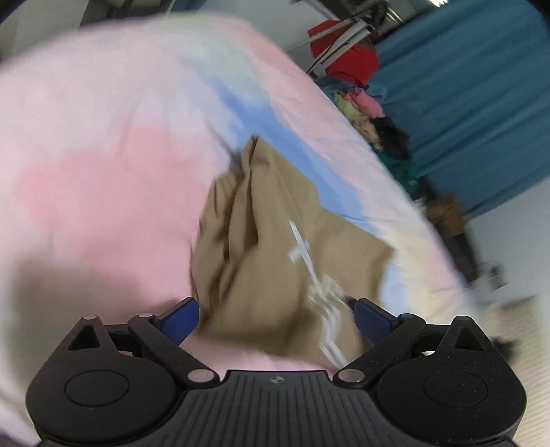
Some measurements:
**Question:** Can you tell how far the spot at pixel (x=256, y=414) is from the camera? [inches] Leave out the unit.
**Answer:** 1.8

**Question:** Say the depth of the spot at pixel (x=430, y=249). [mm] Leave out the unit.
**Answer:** 684

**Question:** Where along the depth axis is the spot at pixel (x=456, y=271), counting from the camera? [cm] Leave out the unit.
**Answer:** 85.3

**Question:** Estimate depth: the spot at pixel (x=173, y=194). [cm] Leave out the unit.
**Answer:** 19.7

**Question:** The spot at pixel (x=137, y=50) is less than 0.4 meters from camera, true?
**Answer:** Yes

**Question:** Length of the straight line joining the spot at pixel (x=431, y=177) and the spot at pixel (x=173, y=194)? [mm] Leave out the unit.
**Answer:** 1936

